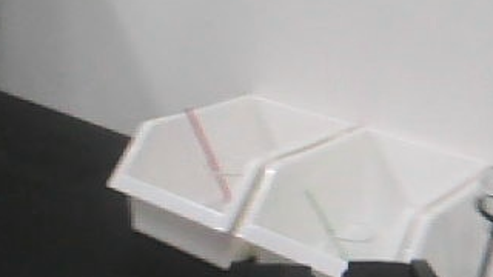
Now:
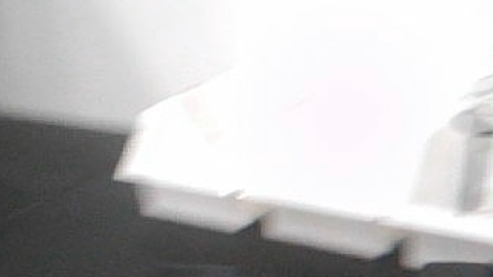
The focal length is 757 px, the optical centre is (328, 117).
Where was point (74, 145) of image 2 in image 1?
[62, 139]
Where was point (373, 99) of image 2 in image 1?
[382, 156]
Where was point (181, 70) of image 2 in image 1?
[188, 83]
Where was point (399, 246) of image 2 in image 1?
out of view
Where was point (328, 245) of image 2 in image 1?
out of view
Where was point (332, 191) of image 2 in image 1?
[323, 249]
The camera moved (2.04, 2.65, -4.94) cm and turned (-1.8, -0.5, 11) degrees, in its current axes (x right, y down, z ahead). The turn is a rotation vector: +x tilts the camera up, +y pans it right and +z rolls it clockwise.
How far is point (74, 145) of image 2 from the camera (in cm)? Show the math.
Match in image 1: (62, 139)
Lens distortion: small
Without the rotation = (62, 139) rotated by (1.8, 0.5, -11) degrees = (77, 165)
Disparity in y = 165 - 145 = 20 px
Pixels from centre = 165 - 117 = 48 px
Depth = (focal length · move down - pixels from centre · move ahead) / disparity = (757 · 2.65 - 48 · (-4.94)) / 20 = (2006.05 - (-237.12)) / 20 = 2243.17 / 20 = 112.2 cm
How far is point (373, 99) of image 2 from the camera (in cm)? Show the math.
Match in image 1: (382, 156)
Lens distortion: small
Without the rotation = (382, 156) rotated by (1.8, 0.5, -11) degrees = (393, 121)
Disparity in y = 121 - 99 = 22 px
Pixels from centre = 121 - 117 = 4 px
Depth = (focal length · move down - pixels from centre · move ahead) / disparity = (757 · 2.65 - 4 · (-4.94)) / 22 = (2006.05 - (-19.76)) / 22 = 2025.81 / 22 = 92.1 cm
